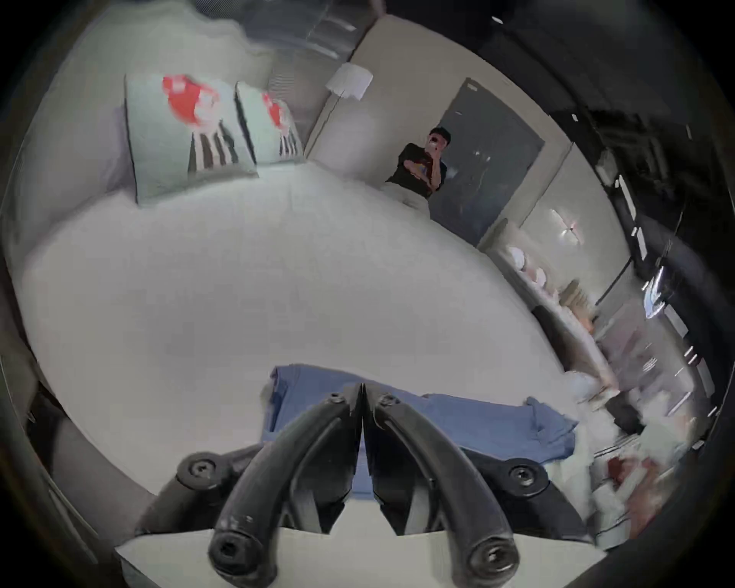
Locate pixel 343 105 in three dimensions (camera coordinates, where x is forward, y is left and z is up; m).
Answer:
(1.991, 0.294, 2.302)

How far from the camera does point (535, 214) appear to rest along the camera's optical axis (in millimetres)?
2595

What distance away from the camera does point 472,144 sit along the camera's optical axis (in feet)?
7.244

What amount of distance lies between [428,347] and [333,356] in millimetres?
174

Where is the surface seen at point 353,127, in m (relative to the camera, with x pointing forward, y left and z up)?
(2.154, 0.182, 2.034)

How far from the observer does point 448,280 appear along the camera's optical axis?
0.628m

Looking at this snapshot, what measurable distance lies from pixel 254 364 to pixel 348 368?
0.109 metres

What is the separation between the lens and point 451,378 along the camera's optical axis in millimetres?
316

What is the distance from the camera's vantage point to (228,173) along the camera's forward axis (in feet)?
1.472

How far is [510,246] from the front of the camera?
2675mm

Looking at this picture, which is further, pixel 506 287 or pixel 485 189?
pixel 485 189

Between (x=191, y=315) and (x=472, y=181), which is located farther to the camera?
(x=472, y=181)

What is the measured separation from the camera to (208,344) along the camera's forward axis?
0.183 metres

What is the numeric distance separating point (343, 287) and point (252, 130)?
2.594 feet

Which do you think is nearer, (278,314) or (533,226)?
(278,314)

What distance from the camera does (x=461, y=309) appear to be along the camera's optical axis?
0.524 meters

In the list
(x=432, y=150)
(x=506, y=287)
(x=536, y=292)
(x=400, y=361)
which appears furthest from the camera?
(x=536, y=292)

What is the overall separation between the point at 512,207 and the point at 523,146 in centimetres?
95.0

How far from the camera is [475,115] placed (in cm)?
196.0

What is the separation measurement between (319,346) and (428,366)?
0.559 ft

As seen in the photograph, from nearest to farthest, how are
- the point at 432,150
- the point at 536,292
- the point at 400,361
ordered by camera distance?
1. the point at 400,361
2. the point at 432,150
3. the point at 536,292

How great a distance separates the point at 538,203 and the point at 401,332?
11.964 ft

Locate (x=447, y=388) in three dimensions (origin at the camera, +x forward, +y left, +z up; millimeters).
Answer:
(297, -121, -144)
